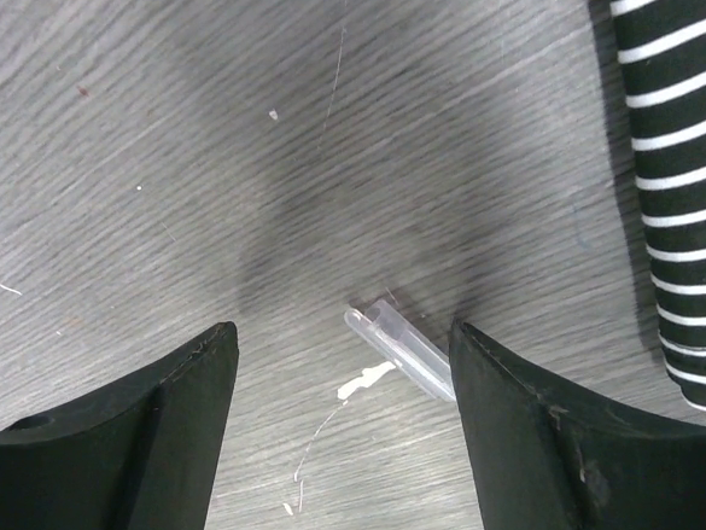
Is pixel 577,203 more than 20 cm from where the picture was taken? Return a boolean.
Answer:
false
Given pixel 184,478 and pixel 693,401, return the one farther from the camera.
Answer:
pixel 693,401
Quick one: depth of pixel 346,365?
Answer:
about 16.2 cm
